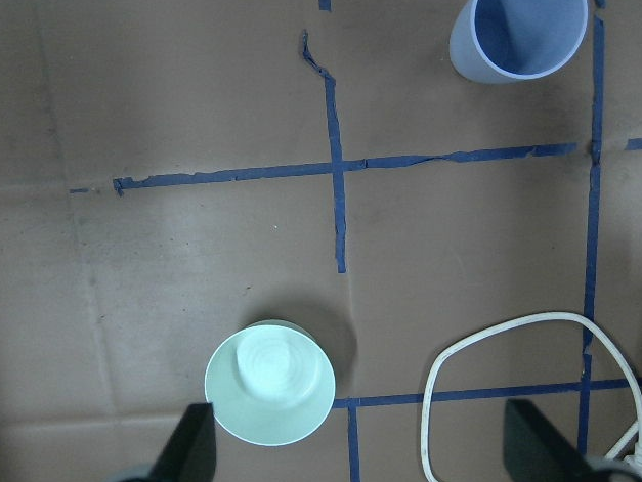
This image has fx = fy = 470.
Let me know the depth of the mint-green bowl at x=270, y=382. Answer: 47.4 centimeters.
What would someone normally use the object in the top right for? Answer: Holding drinks
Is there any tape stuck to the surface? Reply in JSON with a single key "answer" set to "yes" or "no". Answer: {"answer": "yes"}
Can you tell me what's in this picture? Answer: A brownish surface marked with strips of blue tape holds a pale green round dish, a light blue cup and a white cable, with dark gripper fingers at the bottom edge.
